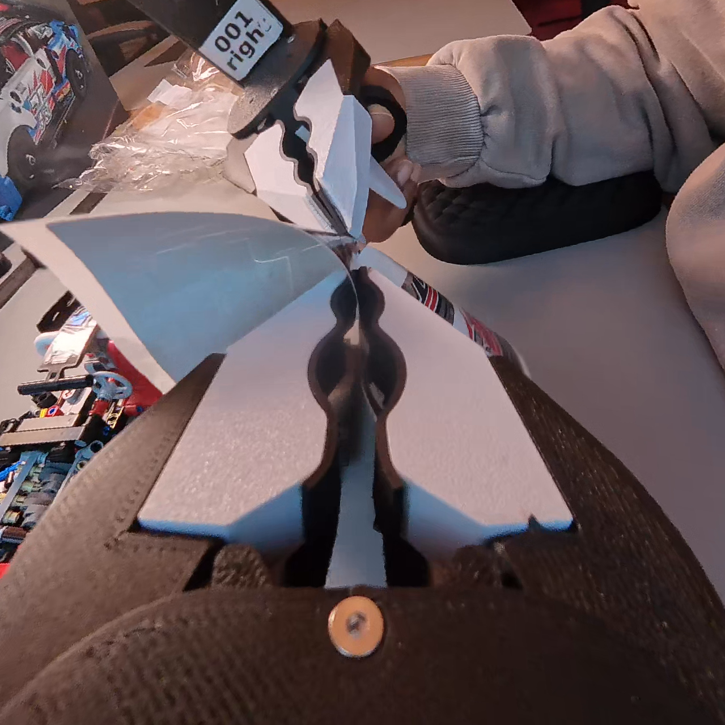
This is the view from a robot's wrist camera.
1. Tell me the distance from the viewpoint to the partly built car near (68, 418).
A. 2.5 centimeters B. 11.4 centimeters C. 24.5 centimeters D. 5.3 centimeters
C. 24.5 centimeters
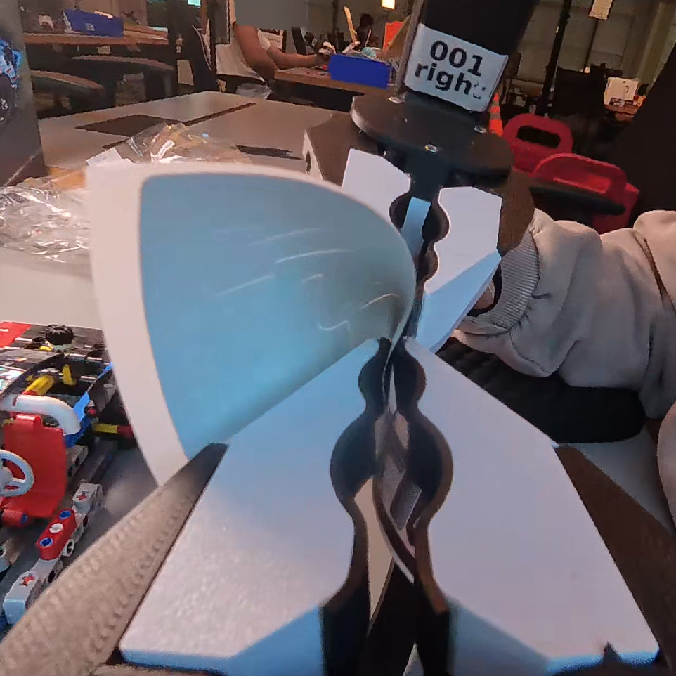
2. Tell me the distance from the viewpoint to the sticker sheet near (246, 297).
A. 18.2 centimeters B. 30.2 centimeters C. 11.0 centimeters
C. 11.0 centimeters
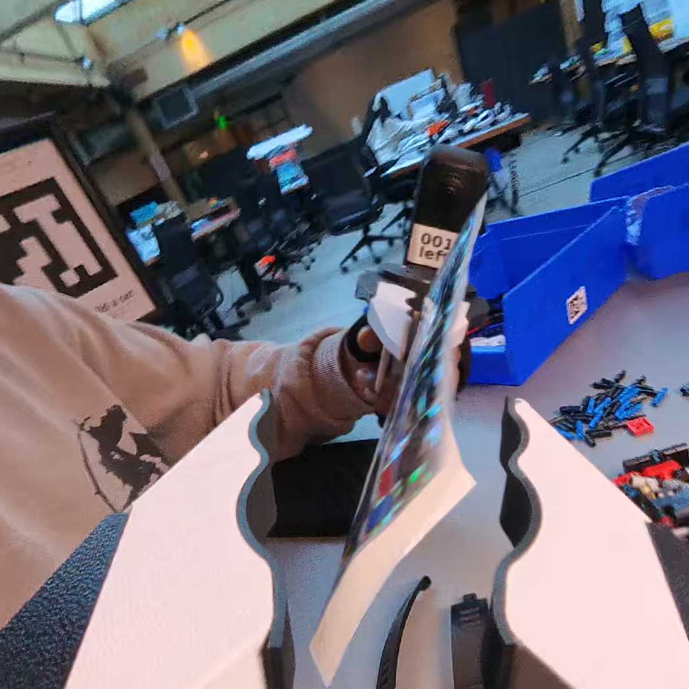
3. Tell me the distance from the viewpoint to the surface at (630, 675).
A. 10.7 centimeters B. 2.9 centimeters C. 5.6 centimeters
C. 5.6 centimeters
